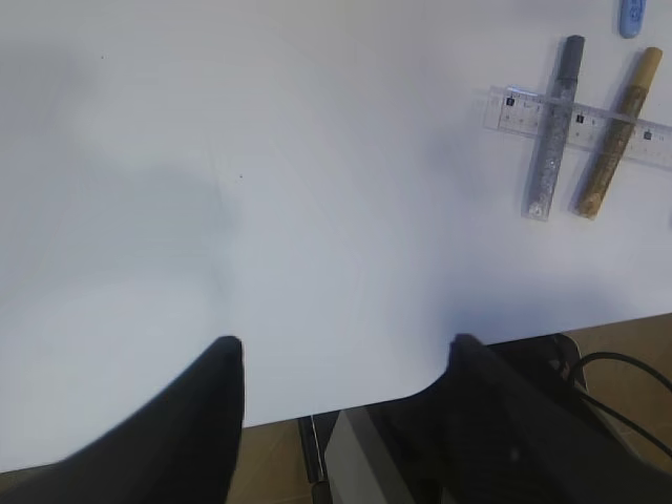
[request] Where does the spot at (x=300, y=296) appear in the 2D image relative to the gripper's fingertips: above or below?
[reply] Above.
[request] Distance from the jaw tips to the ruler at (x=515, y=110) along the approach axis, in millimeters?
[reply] 264 millimeters.
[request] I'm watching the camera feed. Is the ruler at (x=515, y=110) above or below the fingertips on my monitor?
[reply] Above.
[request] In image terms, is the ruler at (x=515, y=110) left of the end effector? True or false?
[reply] False.
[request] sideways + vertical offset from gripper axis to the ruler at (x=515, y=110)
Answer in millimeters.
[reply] Right: 119 millimeters; up: 24 millimeters.
